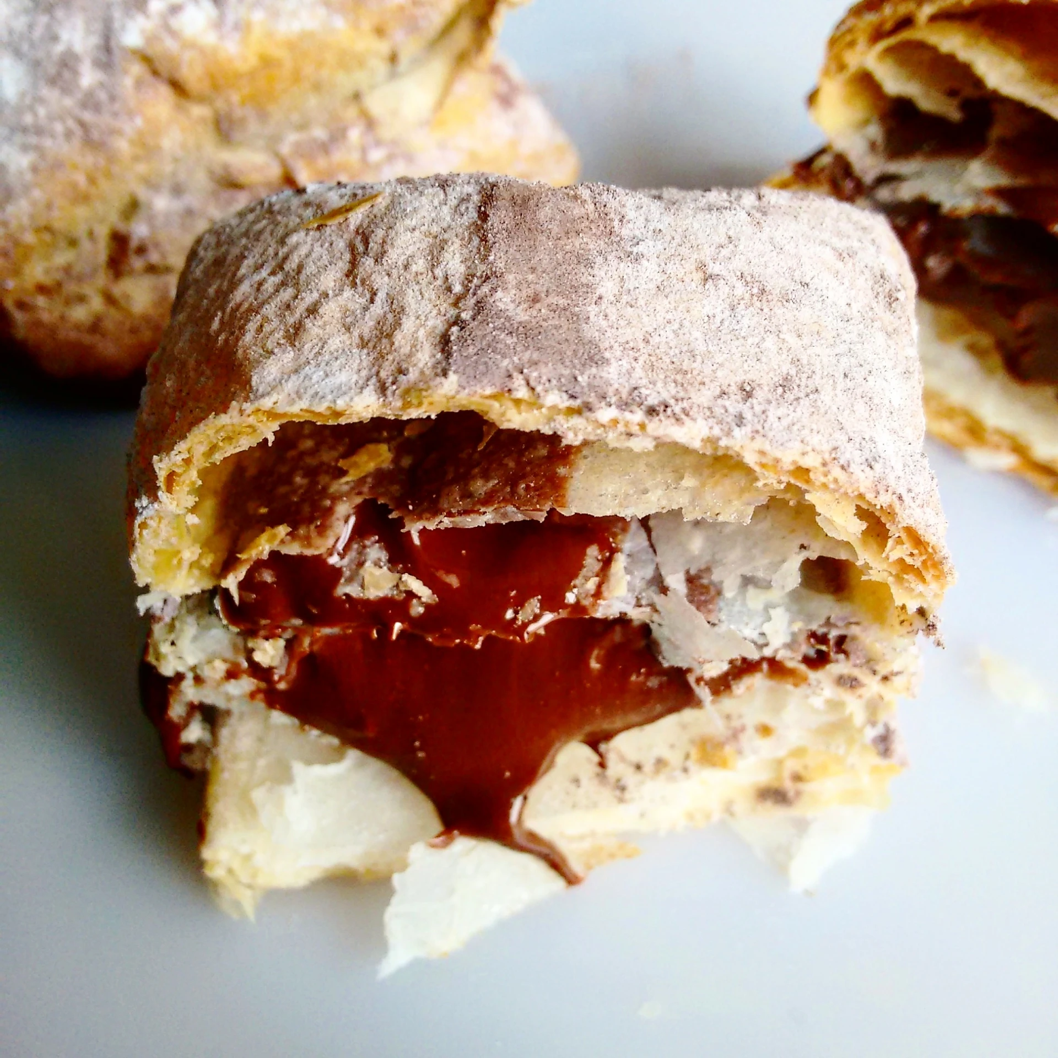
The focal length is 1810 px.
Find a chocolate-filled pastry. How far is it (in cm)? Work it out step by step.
Position in the image: (528, 531)
Opposite edges: (154, 626), (922, 436)
Apparent size = √((922 - 154)² + (626 - 436)²) = 791 px
Physical size ≈ 5.9 cm
Depth = focal length × physical size / apparent size = 1810 × 5.9 / 791 = 13.5 cm
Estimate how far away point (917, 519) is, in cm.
12.5
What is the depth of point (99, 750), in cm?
15.1
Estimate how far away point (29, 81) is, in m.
0.15
